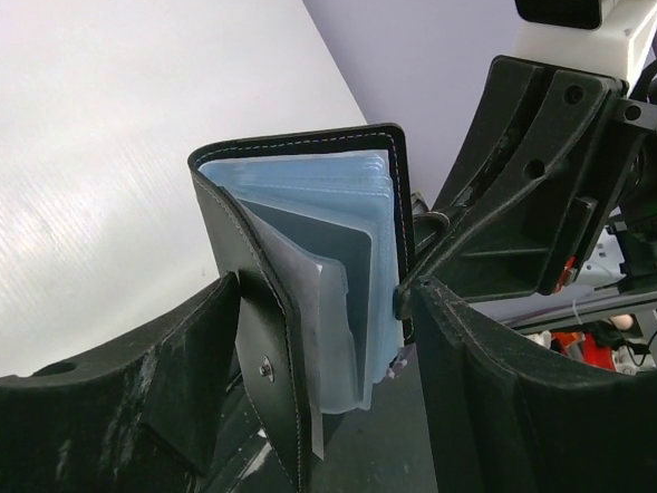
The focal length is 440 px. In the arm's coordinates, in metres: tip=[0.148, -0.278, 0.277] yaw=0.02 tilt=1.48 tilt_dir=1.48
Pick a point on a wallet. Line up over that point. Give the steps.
Wallet: at (306, 211)
Where the gripper would land: (51, 389)
Gap right in the image ~ -0.026 m (measured parallel to the ground, though from here the point appears right of the landing spot)
Gap up in the image ~ 0.013 m
Image right, in the arm's axes = (cos(yaw), sin(yaw)) = (cos(0.02), sin(0.02)) = (1.000, 0.020)
Image up, in the arm's axes = (-sin(yaw), cos(yaw)) = (-0.020, 1.000)
Move = gap right * image right + gap up * image up = -0.026 * (1.000, 0.020) + 0.013 * (-0.020, 1.000) = (-0.026, 0.012) m
Target = tip + move = (0.148, -0.278) + (-0.026, 0.012) = (0.122, -0.266) m
Distance to move = sqrt((-0.026)**2 + 0.012**2) = 0.029 m
Lined up already (within 0.02 m)? 0.029 >= 0.02, so no
